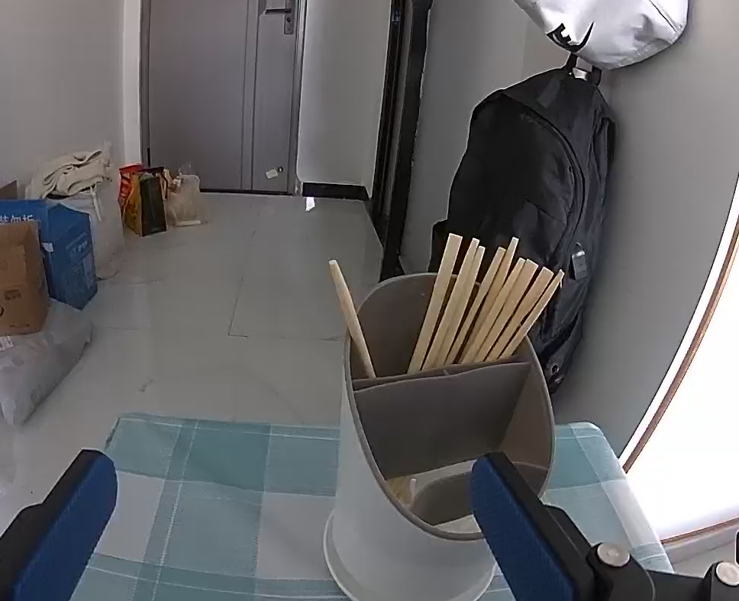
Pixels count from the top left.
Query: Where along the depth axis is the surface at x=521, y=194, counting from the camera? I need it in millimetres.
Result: 489
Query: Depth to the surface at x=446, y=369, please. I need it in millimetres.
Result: 232
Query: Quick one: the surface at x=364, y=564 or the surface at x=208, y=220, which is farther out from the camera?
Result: surface at x=208, y=220
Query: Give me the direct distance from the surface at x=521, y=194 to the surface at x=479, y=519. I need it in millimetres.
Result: 442
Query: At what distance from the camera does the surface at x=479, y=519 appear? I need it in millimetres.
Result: 105
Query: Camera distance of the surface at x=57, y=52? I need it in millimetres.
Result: 1269
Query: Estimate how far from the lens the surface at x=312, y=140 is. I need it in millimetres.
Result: 2373
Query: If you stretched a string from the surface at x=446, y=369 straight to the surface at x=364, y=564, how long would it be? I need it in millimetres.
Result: 111
